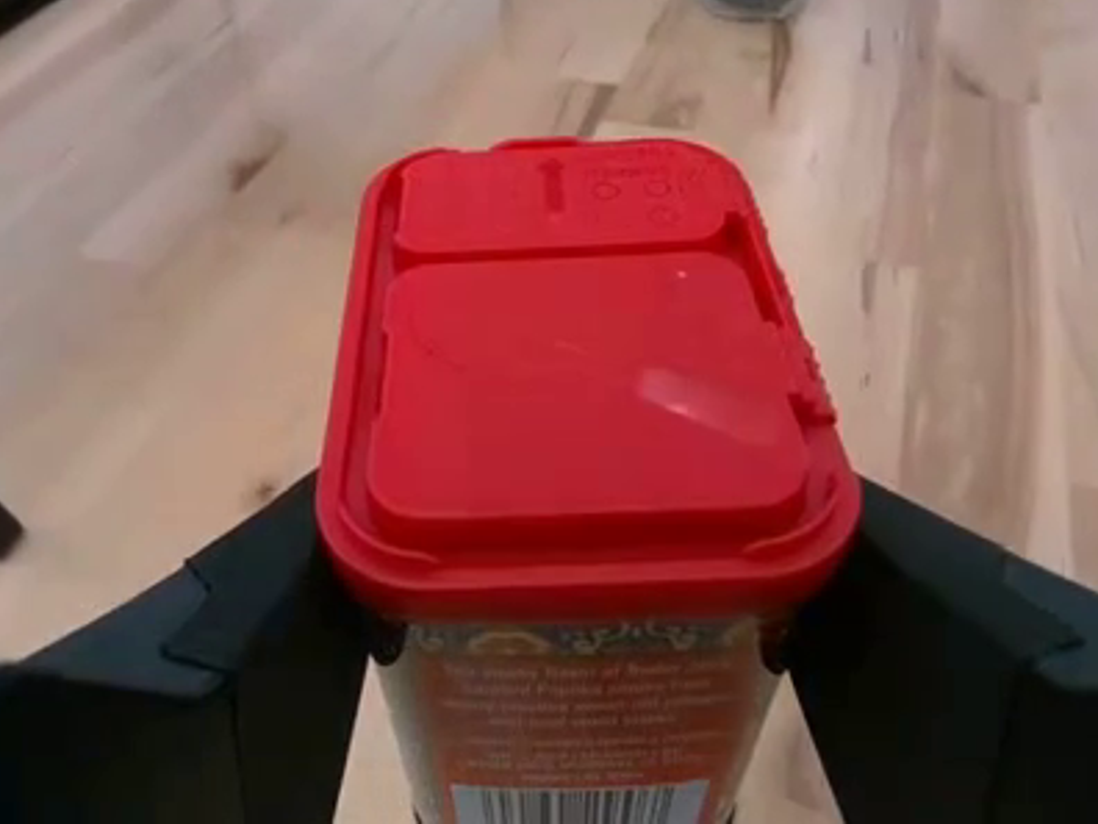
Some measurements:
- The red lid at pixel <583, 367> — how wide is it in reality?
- Roughly 4.4 centimetres.
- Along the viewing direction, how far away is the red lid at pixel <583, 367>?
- 8.1 centimetres, roughly.
